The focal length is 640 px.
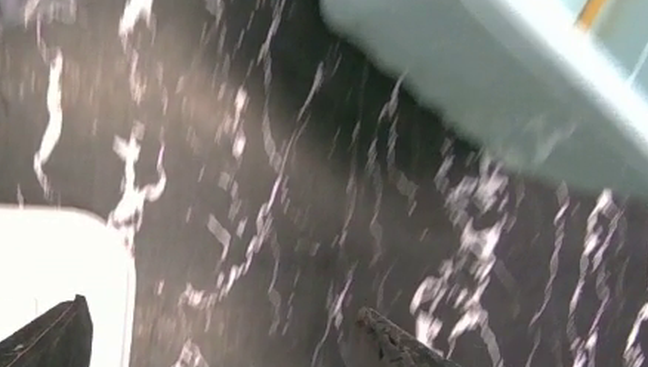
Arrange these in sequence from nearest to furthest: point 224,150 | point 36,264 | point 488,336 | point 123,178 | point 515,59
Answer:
point 515,59 < point 36,264 < point 123,178 < point 224,150 < point 488,336

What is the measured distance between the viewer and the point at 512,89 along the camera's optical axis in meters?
0.283

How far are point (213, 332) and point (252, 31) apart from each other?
0.509 feet

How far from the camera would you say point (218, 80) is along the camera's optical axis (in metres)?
0.319

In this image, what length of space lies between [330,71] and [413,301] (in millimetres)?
144

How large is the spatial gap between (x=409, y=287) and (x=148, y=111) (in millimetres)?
184

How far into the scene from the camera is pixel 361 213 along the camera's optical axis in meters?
0.366

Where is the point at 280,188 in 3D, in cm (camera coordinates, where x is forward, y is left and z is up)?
(34.0, 2.4, -0.3)

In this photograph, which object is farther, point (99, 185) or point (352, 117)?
point (352, 117)

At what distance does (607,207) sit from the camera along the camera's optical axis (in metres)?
0.459

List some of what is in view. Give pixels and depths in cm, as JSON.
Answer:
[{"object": "tabletop", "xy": [246, 215], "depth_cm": 33.2}]

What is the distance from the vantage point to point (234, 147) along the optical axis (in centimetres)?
32.5

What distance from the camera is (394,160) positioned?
1.226 feet

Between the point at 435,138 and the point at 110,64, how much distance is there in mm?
190

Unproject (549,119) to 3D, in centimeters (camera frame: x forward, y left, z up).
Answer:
(29.1, -9.4, 2.6)

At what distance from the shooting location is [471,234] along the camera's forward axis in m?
0.405

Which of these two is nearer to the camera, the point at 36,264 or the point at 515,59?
the point at 515,59

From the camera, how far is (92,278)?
28.6 centimetres
